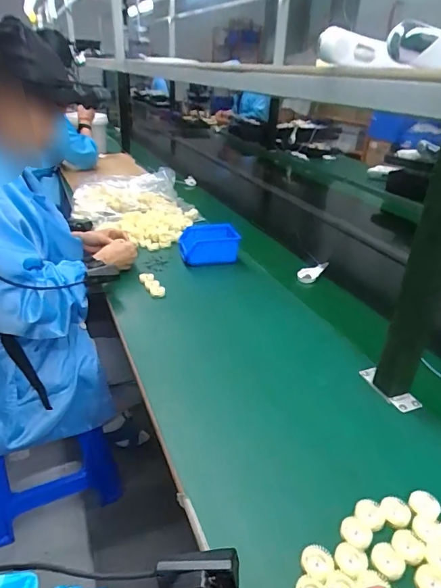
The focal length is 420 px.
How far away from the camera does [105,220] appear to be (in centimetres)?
125.8

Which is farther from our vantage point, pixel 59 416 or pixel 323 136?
pixel 323 136

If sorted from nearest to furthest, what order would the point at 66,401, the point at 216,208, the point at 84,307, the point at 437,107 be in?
the point at 437,107 → the point at 84,307 → the point at 66,401 → the point at 216,208

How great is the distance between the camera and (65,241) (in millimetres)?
995

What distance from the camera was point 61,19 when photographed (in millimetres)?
2316

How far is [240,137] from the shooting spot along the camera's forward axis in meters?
2.778

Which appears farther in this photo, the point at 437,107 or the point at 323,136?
the point at 323,136

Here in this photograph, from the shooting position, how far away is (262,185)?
2.117 metres

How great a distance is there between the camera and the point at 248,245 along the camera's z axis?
3.830 ft

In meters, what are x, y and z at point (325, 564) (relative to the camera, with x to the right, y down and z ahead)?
(0.106, 0.273, 0.423)

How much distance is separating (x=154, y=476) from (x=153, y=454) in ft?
0.210

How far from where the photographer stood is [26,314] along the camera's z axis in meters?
0.777

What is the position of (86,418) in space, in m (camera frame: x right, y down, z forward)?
(-0.336, 0.313, 1.052)

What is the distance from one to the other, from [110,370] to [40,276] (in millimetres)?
368

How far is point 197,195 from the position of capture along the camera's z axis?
5.621 feet

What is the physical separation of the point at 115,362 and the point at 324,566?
30.04 inches

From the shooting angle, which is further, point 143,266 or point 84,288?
point 143,266

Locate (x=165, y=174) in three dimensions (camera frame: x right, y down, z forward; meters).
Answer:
(-0.187, -0.406, 1.414)

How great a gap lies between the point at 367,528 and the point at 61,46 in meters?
1.553

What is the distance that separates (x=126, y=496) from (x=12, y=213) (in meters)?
0.934

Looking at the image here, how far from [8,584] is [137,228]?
0.891 meters

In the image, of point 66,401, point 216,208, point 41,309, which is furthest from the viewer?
point 216,208

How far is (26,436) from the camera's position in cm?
99.4
